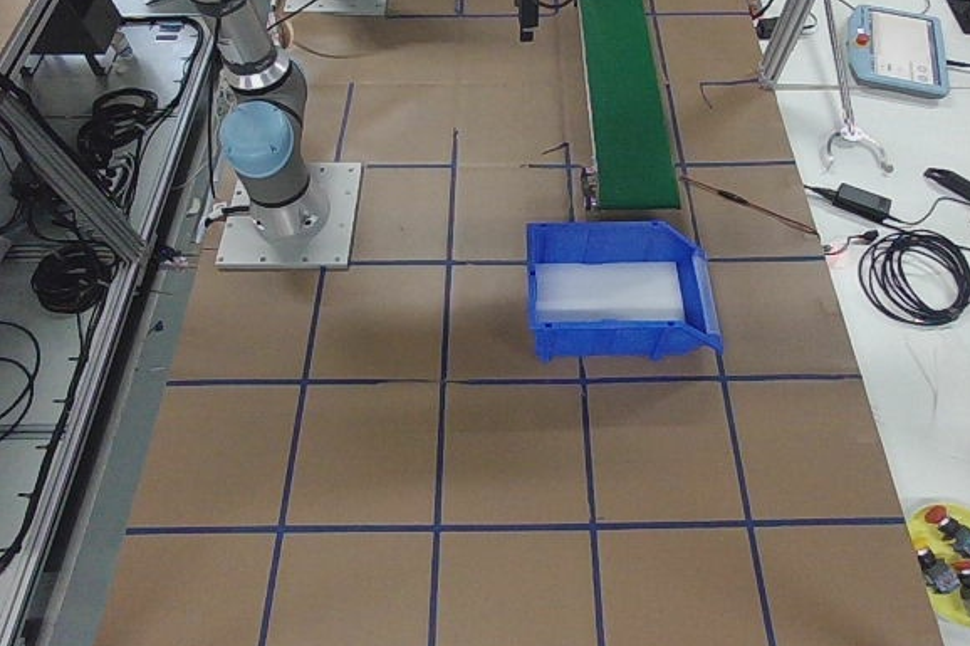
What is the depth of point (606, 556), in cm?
92.3
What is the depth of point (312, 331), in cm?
111.5
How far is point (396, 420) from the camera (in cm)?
103.1
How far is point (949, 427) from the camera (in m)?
1.083
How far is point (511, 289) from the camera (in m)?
1.151
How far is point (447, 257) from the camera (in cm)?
118.5
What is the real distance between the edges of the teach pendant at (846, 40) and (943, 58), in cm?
23.0
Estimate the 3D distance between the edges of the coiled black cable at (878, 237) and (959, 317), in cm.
21.1
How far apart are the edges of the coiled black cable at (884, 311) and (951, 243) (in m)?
0.219
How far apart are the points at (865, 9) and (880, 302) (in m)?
0.880
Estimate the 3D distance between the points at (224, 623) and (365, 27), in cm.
128.6
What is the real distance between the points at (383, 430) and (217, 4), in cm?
70.8
